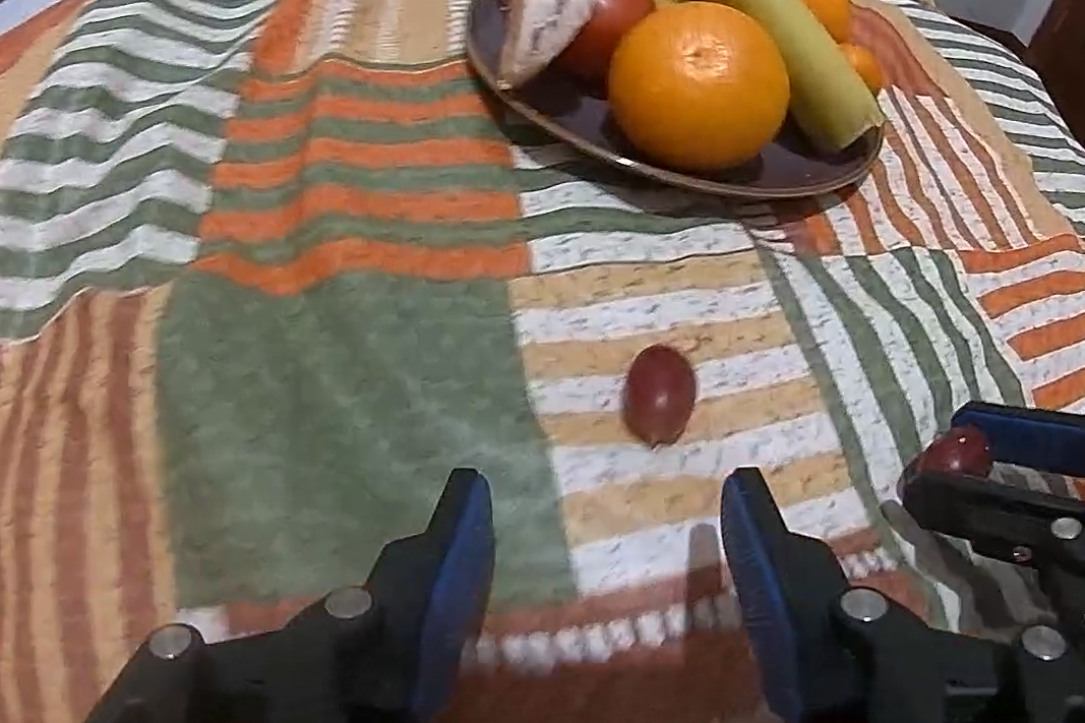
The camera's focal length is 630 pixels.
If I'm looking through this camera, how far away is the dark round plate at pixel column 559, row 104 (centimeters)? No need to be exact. roughly 23cm
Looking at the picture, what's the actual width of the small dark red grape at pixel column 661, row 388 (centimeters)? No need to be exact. roughly 2cm
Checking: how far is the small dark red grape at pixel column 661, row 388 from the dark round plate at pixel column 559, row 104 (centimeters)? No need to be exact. roughly 13cm
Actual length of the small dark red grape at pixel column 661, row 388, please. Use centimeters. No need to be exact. roughly 3cm
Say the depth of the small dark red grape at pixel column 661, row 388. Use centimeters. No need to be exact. roughly 16cm
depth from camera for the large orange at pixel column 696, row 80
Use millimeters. roughly 190mm
